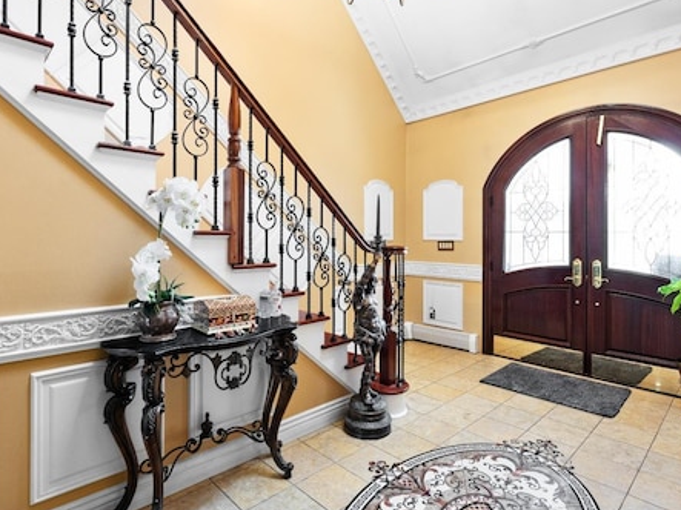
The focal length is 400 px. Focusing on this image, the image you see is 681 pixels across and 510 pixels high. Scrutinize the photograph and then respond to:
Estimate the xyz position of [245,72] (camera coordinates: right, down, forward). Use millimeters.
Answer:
(-892, -1705, 3660)

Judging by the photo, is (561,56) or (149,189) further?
(561,56)

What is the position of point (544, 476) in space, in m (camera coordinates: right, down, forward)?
(1.14, 1.24, 2.36)

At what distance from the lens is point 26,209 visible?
5.37 ft

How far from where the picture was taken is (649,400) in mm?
3455

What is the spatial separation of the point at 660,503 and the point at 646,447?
66cm

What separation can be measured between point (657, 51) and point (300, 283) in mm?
3860

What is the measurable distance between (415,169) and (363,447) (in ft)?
12.0

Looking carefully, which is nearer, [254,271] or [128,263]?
[128,263]

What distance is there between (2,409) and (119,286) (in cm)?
63

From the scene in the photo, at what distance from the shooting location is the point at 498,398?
3.47 metres

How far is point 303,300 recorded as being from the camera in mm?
4081

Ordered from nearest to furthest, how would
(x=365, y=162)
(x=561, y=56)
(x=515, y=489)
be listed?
(x=515, y=489) < (x=561, y=56) < (x=365, y=162)

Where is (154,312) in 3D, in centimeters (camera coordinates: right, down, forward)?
(-83, 25, 180)

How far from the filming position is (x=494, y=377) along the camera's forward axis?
3.96 meters

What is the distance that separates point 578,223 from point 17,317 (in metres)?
4.38

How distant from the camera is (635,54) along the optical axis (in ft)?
11.9

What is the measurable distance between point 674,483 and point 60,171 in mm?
3490

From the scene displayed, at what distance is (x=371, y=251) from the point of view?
117 inches

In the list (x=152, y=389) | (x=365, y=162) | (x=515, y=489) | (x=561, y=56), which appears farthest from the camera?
(x=365, y=162)

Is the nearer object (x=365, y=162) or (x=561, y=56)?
(x=561, y=56)

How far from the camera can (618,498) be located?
2.19 meters

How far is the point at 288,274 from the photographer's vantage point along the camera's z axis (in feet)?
13.1
